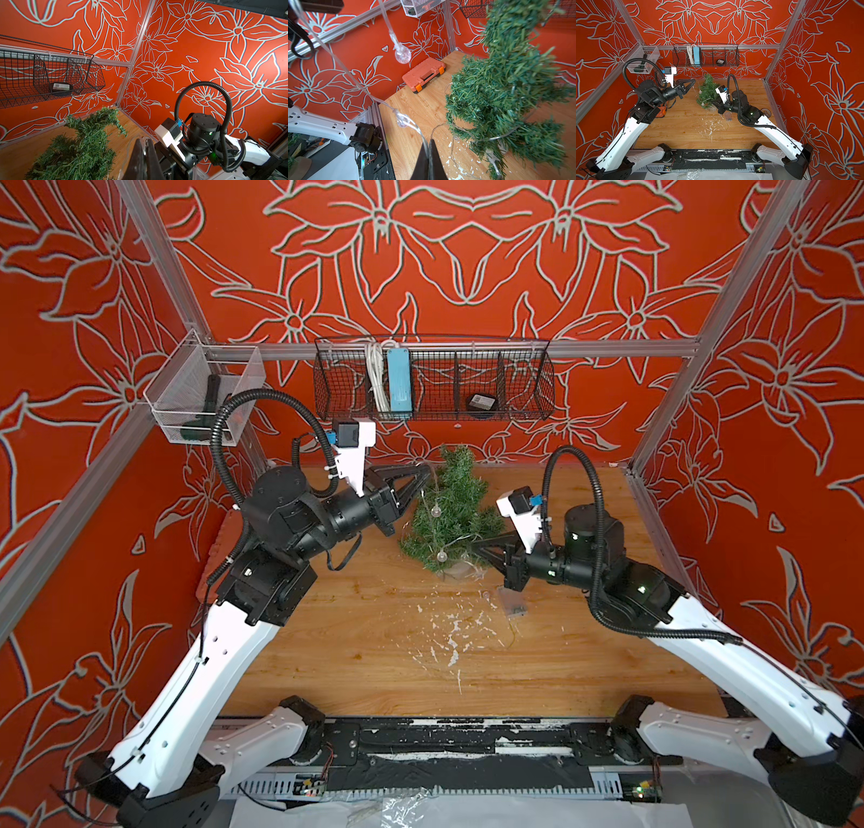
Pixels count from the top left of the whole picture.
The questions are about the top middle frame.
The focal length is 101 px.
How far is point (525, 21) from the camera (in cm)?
9.1
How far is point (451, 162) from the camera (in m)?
0.352
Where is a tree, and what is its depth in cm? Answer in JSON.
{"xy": [505, 93], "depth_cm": 14.5}
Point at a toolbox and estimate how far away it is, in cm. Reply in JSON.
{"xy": [423, 74], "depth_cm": 65.3}
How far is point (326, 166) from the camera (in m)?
0.502
